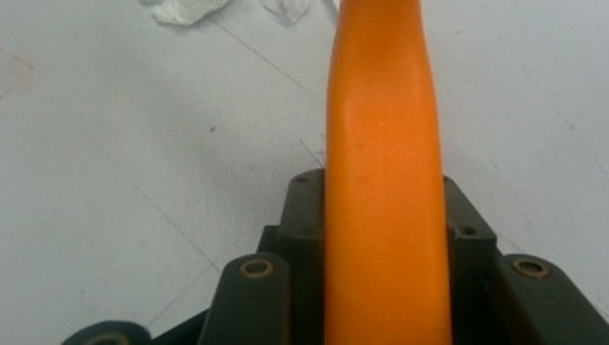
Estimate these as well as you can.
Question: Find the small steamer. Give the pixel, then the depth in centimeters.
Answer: Not in this picture

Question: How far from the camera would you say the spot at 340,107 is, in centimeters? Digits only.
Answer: 8.2

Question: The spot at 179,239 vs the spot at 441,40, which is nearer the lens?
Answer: spot at 179,239

